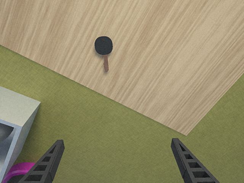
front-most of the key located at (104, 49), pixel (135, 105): the key located at (104, 49)
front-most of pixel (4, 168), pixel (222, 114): pixel (4, 168)
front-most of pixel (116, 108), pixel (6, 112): pixel (6, 112)
